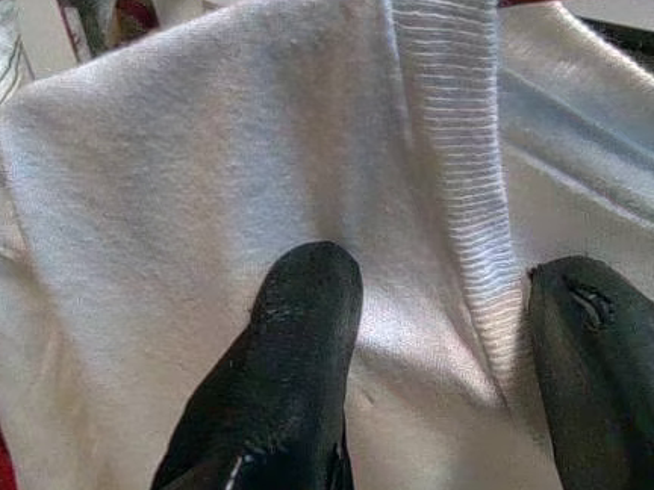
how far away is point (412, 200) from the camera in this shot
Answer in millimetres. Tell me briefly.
Seen from the camera, point (412, 200) lies at a depth of 92 millimetres.
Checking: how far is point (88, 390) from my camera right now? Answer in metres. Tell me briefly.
Measured from the camera, point (88, 390) is 0.133 metres away.
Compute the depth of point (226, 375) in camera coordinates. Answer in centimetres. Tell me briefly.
In camera coordinates, point (226, 375) has a depth of 6.8 centimetres.
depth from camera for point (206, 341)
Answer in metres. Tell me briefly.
Relative to the camera, point (206, 341) sits at a depth of 0.114 metres.
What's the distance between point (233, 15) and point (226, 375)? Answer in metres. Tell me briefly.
The actual distance between point (233, 15) and point (226, 375) is close to 0.055 metres.
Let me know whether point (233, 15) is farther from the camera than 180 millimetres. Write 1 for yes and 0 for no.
0
